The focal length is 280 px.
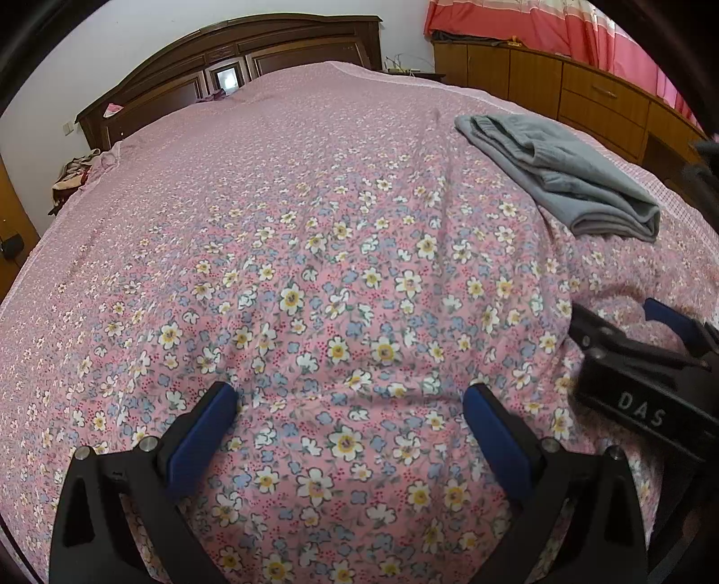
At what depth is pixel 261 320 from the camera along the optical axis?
0.393 feet

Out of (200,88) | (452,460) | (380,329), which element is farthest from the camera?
(200,88)

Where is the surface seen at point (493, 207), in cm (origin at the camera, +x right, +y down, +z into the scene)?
(8.9, -6.1, 14.9)

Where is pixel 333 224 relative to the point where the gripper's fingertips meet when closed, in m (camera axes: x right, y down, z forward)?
(-0.009, -0.082, 0.028)

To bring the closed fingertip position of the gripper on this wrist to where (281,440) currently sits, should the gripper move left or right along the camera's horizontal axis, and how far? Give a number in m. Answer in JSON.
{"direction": "left", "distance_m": 0.023}

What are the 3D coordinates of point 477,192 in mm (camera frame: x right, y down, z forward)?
(87, -77, 164)

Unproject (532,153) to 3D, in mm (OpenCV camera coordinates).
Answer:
(131, -109, 144)

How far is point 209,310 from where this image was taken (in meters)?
0.127

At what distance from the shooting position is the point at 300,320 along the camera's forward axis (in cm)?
11.6

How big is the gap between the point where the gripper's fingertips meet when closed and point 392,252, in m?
0.065

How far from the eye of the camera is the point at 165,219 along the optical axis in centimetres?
21.9

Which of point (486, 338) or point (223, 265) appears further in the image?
point (223, 265)

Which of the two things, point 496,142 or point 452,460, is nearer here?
point 452,460

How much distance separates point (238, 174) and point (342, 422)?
264 mm

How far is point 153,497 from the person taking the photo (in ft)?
0.136

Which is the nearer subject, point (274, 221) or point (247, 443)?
point (247, 443)

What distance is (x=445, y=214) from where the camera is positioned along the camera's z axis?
151 millimetres

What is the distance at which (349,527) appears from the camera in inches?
2.58

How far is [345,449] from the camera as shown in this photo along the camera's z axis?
3.25 inches

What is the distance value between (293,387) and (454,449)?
63 millimetres

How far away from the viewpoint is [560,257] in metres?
0.114

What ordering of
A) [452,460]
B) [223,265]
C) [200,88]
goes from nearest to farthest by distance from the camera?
[452,460]
[223,265]
[200,88]

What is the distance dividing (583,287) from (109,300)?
0.997 ft

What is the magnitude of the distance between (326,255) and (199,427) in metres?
0.100

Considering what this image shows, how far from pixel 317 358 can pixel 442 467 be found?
0.198ft

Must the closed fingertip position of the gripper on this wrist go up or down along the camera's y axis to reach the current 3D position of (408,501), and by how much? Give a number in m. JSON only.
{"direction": "down", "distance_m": 0.026}
